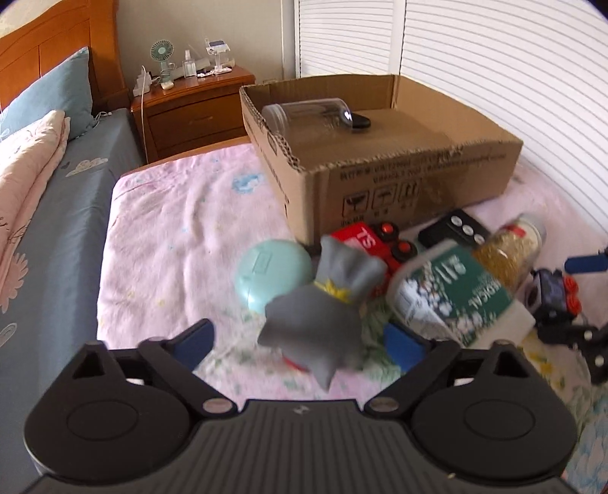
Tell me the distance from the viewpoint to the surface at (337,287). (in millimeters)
That's 140 mm.
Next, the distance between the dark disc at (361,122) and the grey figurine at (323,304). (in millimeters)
Best guess: 276 mm.
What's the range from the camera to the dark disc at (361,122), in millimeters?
It's roughly 326 mm from the lens.
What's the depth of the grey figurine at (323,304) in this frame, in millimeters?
Maybe 140 mm.
